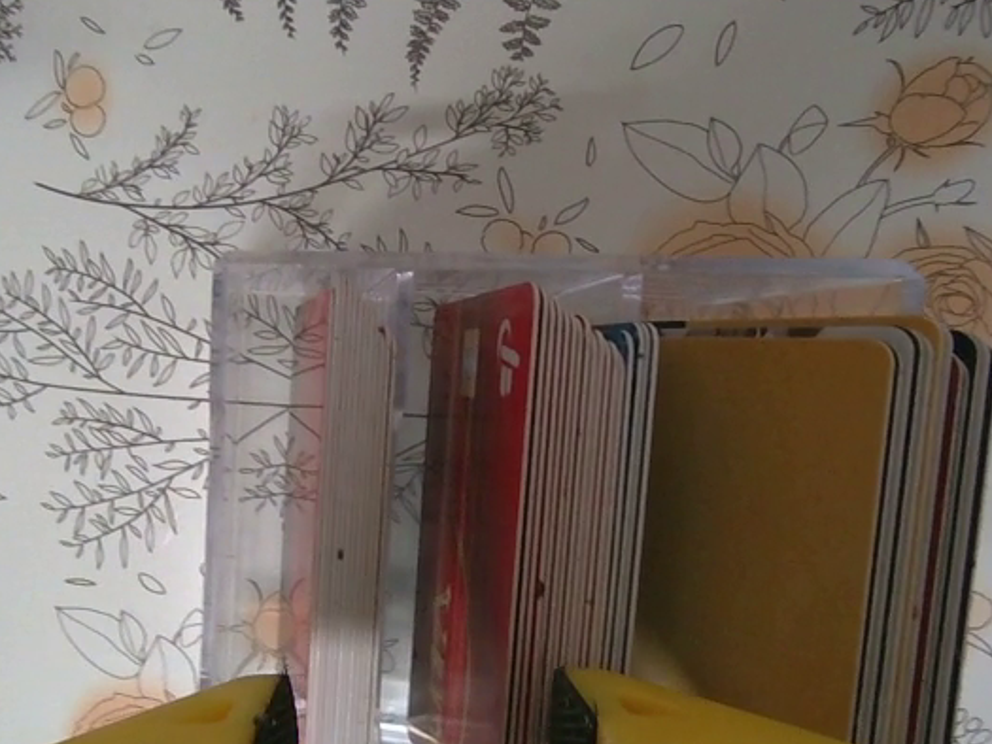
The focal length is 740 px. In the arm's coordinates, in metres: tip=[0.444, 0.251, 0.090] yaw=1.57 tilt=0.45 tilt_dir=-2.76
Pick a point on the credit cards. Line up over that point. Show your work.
Credit cards: pixel (496, 541)
Where the gripper would land: (443, 658)
Error right in the picture ≈ 0.009 m
Error up in the picture ≈ 0.019 m
Picture right, in the arm's axes = (cos(yaw), sin(yaw)) = (cos(1.57), sin(1.57)) = (0.001, 1.000)
Picture up, in the arm's axes = (-sin(yaw), cos(yaw)) = (-1.000, 0.001)
Move = error right × picture right + error up × picture up = 0.009 × (0.001, 1.000) + 0.019 × (-1.000, 0.001) = (-0.019, 0.009) m
New position = tip + move = (0.444, 0.251) + (-0.019, 0.009) = (0.425, 0.260) m
Length of the move = √((-0.019)² + 0.009²) = 0.021 m
Already lined up (within 0.02 m)? 0.021 ≥ 0.02, so no
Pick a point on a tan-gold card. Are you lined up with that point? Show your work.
Tan-gold card: pixel (769, 541)
Where the gripper would land: (443, 658)
Error right in the picture ≈ 0.043 m
Error up in the picture ≈ 0.021 m
Picture right, in the arm's axes = (cos(yaw), sin(yaw)) = (cos(1.57), sin(1.57)) = (0.001, 1.000)
Picture up, in the arm's axes = (-sin(yaw), cos(yaw)) = (-1.000, 0.001)
Move = error right × picture right + error up × picture up = 0.043 × (0.001, 1.000) + 0.021 × (-1.000, 0.001) = (-0.021, 0.043) m
New position = tip + move = (0.444, 0.251) + (-0.021, 0.043) = (0.423, 0.294) m
Length of the move = √((-0.021)² + 0.043²) = 0.048 m
Lined up (within 0.02 m)? 0.048 ≥ 0.02, so no
